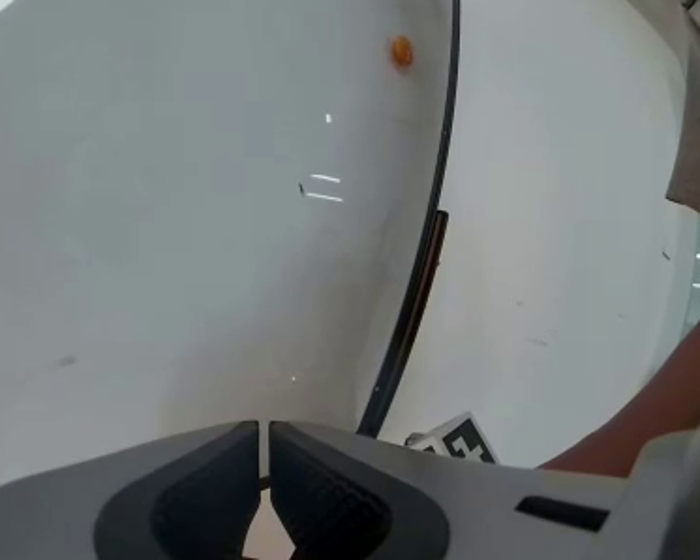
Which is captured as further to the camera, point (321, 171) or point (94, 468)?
point (321, 171)

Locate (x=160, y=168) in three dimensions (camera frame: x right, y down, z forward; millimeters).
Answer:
(-94, -59, 116)

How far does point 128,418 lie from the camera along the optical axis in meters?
0.129

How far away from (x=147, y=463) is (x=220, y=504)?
0.029 metres

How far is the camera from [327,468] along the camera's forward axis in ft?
0.234

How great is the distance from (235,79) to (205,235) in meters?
0.094

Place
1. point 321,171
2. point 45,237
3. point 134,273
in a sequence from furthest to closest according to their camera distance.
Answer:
1. point 321,171
2. point 134,273
3. point 45,237

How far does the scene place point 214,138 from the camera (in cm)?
13.4

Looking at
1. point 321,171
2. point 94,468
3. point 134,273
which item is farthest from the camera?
point 321,171

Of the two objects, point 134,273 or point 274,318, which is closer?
point 134,273

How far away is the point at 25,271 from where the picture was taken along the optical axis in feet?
0.248

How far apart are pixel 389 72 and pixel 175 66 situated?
18.9cm

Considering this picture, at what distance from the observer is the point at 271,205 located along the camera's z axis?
0.173 meters

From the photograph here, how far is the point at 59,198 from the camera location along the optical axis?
3.23 inches

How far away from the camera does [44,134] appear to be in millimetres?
69

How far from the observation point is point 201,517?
0.193ft

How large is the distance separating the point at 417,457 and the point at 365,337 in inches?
8.48

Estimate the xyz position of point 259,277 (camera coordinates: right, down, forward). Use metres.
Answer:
(-0.059, -0.002, 0.181)

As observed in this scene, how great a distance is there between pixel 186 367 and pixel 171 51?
0.186 metres

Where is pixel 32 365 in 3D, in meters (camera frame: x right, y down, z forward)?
(-0.157, 0.046, 0.083)

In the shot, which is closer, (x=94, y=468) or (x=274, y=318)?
(x=94, y=468)

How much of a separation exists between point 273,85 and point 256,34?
3.4 cm

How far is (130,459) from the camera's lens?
55 mm
